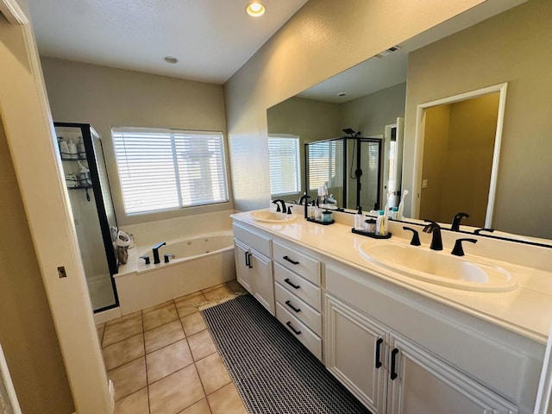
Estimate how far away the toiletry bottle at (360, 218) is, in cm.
164.1
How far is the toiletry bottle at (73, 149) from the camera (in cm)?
221.9
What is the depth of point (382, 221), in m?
1.457
